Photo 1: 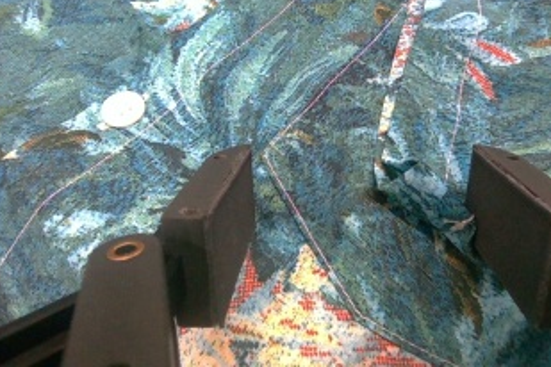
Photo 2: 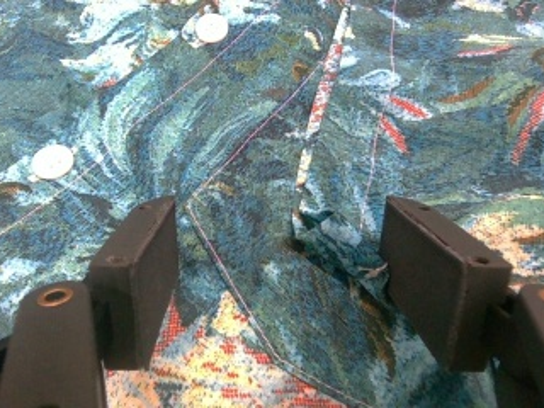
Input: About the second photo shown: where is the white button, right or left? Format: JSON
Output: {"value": "left"}
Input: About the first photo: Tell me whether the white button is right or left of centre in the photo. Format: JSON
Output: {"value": "left"}
